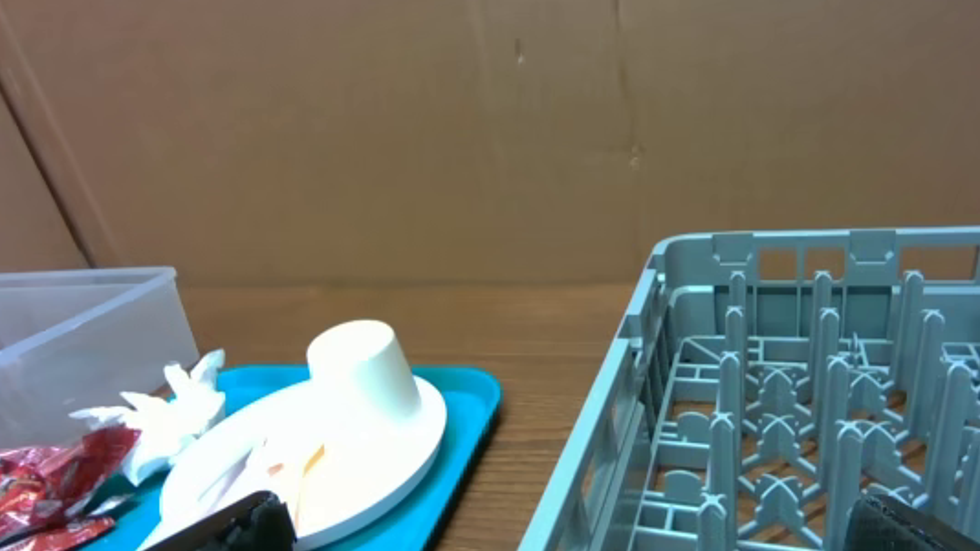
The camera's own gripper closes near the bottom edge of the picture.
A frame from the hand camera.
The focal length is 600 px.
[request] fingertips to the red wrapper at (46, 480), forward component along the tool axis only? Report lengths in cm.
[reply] 22.2 cm
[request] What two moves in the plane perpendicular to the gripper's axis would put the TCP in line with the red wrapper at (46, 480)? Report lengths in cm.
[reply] left: 33.5 cm; down: 18.6 cm
